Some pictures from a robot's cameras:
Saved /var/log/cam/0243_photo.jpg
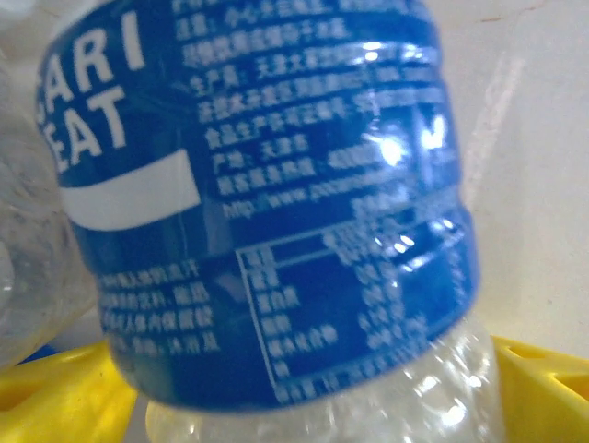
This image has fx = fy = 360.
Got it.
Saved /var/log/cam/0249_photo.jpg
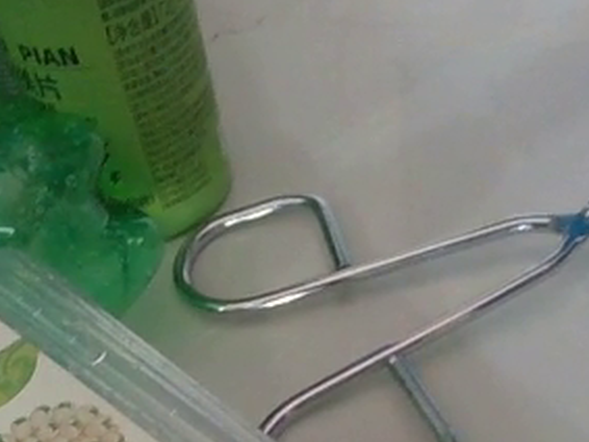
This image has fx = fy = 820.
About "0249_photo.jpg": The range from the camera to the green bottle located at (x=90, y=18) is 18.8 cm.
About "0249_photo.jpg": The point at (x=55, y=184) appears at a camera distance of 18.4 cm.
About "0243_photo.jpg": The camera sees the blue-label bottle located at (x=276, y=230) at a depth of 5.5 cm.
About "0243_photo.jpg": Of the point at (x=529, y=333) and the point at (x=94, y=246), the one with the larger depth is the point at (x=529, y=333).
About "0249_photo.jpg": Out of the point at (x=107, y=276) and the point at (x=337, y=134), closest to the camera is the point at (x=107, y=276).
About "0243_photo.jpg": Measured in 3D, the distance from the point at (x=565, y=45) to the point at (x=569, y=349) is 8.1 cm.
